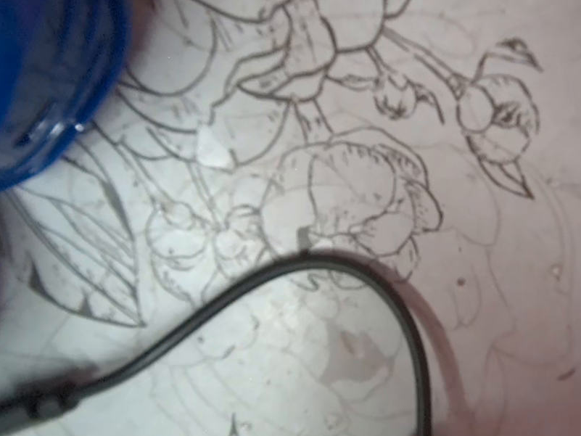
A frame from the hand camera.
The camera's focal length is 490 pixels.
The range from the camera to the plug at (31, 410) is 0.12 m.
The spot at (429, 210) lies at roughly 0.08 m from the camera.
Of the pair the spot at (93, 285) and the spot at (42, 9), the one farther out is the spot at (93, 285).
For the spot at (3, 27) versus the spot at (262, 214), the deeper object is the spot at (262, 214).
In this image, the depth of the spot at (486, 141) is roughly 0.08 m.
